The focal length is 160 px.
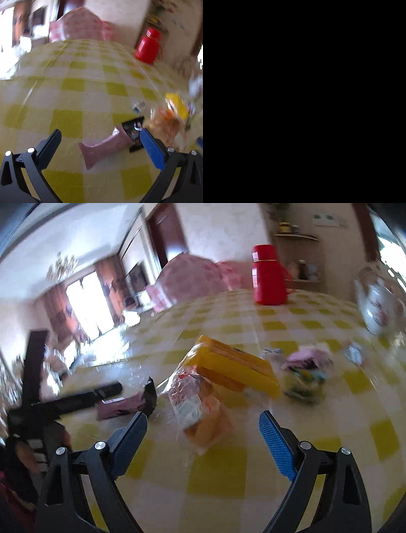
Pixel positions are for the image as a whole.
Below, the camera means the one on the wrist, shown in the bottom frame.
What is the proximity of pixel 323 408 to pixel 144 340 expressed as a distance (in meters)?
0.488

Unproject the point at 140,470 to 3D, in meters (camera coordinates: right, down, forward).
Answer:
(-0.072, 0.115, 0.144)

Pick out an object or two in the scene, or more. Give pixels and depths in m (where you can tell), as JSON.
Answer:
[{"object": "small clear wrapper", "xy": [355, 353]}, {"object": "yellow box", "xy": [233, 365], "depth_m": 0.160}, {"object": "red thermos", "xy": [269, 277], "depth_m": 0.443}, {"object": "pink packet", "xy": [119, 406], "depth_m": 0.213}, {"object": "white floral teapot", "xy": [381, 310]}]

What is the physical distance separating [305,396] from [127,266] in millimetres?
5013

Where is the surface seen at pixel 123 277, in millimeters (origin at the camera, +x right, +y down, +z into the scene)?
(-2661, -3107, 3954)

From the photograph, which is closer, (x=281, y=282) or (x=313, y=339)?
(x=313, y=339)

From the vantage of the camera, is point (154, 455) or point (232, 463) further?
point (154, 455)

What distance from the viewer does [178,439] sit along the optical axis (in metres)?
0.173

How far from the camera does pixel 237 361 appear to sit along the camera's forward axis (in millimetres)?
166

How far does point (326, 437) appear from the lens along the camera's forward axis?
12.3cm

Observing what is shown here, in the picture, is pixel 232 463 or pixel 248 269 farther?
pixel 248 269

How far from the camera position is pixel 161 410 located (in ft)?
0.712

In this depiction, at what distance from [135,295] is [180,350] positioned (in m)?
4.404

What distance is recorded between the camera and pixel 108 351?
493 millimetres

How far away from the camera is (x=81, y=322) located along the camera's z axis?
146.88 inches

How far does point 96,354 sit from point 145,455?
52.3 cm

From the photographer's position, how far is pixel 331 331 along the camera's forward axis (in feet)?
0.923

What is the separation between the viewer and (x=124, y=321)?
4.565 metres
